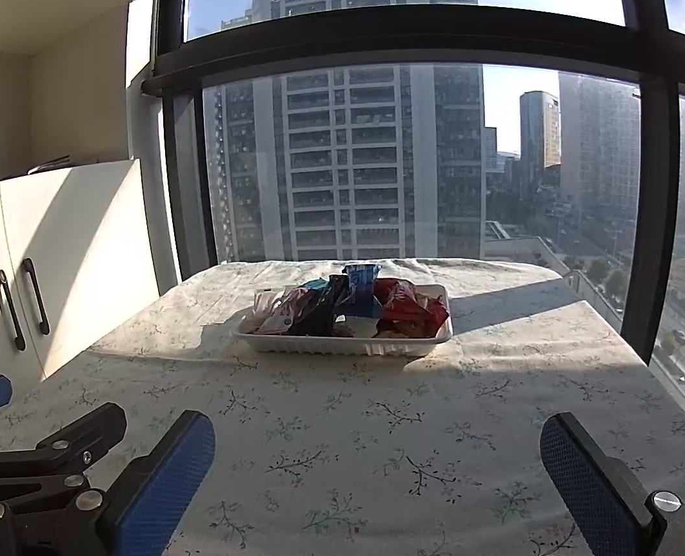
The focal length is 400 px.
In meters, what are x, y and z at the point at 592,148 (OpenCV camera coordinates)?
(0.562, -0.309, 0.751)

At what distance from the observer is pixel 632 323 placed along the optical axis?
791 mm

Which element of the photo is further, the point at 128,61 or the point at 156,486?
the point at 128,61

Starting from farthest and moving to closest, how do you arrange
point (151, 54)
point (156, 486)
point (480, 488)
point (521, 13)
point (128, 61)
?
point (151, 54) > point (128, 61) > point (521, 13) > point (480, 488) > point (156, 486)

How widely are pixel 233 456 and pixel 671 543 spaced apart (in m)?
0.328

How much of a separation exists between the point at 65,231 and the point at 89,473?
1.618 feet

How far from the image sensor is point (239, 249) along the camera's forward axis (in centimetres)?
100.0

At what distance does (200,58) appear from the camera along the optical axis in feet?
2.561

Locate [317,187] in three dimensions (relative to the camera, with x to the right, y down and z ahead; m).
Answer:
(-0.061, -0.210, 0.917)

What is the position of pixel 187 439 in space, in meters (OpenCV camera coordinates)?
(-0.042, 0.042, 0.094)

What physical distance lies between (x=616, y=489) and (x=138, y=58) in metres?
1.052

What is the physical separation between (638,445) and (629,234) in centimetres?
73.0

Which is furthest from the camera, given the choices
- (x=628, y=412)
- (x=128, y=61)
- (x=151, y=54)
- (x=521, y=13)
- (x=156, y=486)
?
(x=151, y=54)

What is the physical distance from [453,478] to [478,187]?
0.709m

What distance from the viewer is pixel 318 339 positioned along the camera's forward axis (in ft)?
1.515

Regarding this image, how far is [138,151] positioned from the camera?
2.646 feet

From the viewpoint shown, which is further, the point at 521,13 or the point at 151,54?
the point at 151,54

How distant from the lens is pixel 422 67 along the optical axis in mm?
788

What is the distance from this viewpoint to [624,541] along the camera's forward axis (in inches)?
2.09

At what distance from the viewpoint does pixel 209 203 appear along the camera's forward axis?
3.199 feet

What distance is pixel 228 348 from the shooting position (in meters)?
0.518

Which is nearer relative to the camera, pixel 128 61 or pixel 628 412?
pixel 628 412

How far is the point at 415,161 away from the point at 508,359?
1.812ft
